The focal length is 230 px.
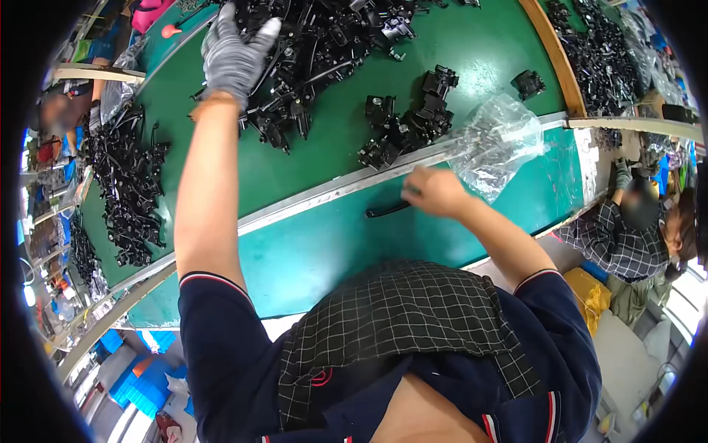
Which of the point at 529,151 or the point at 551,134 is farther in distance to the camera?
the point at 551,134

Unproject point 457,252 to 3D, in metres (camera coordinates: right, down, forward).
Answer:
(0.215, 0.090, 0.504)

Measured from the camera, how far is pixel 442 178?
0.36 meters

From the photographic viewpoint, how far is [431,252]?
0.51 m

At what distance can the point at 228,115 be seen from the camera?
0.631 ft

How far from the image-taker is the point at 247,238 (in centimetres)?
51.5

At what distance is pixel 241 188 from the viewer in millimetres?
473

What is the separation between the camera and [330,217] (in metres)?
0.50

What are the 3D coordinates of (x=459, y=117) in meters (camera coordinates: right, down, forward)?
(0.202, -0.211, 0.431)

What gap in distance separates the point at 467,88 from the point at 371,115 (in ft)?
0.78

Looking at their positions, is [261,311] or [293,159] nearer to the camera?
[293,159]

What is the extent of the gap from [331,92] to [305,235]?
12.85 inches

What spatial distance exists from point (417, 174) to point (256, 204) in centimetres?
36.3

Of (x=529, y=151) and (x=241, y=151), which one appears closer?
(x=529, y=151)

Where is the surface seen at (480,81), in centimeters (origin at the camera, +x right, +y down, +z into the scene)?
(26.3, -30.7, 40.9)

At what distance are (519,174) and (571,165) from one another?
0.23 meters

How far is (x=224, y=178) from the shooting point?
0.20 metres

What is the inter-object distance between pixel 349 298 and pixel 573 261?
2.21m

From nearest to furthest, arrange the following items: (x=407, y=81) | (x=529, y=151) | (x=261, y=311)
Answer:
1. (x=529, y=151)
2. (x=407, y=81)
3. (x=261, y=311)

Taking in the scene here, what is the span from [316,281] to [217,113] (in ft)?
1.50

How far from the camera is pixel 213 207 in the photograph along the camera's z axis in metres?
0.19

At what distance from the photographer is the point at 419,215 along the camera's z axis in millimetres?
491

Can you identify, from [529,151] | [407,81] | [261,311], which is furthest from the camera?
[261,311]
